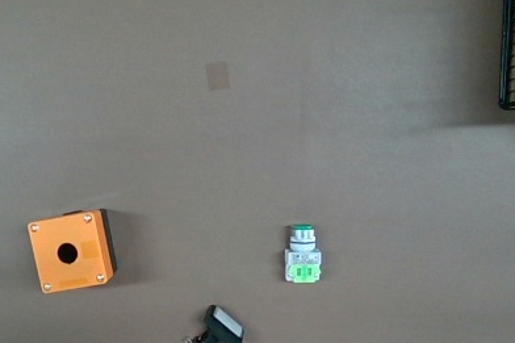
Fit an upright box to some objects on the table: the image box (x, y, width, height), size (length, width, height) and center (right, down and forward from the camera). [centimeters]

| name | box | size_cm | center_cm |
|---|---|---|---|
| green and white push button | [285, 225, 37, 59] | [6.2, 3.7, 2.4] | [5.2, 9.2, 58.2] |

